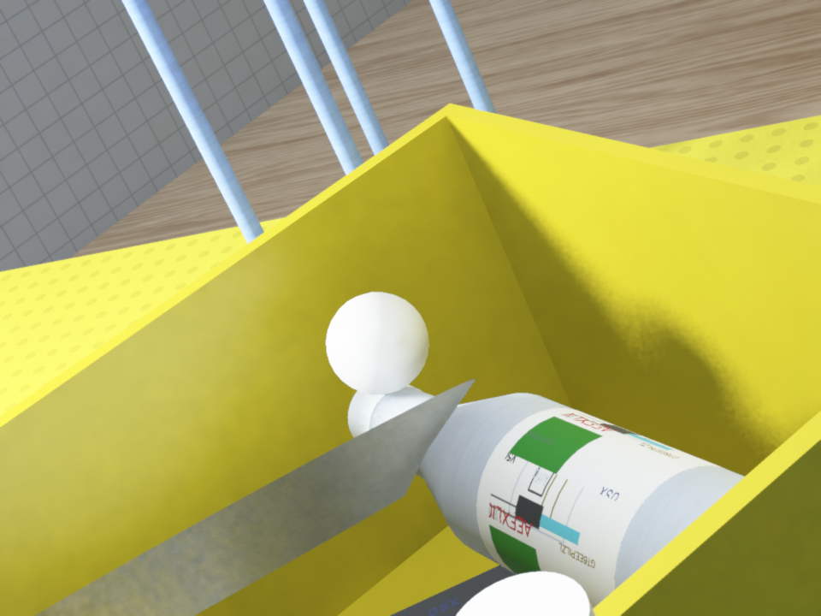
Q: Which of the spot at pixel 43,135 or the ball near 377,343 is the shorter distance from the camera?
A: The ball near 377,343
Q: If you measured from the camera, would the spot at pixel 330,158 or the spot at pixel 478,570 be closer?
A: The spot at pixel 478,570
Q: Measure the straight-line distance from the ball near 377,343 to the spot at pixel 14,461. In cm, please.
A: 14.4 centimeters
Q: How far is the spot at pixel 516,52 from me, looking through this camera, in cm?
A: 329.6 centimeters
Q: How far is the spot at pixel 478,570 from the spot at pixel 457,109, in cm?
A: 19.7 centimeters
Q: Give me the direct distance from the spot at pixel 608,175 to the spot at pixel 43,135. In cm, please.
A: 274.5 centimeters
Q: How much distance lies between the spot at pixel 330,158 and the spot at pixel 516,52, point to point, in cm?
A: 42.7 centimeters
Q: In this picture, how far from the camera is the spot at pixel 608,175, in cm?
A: 62.6 centimeters
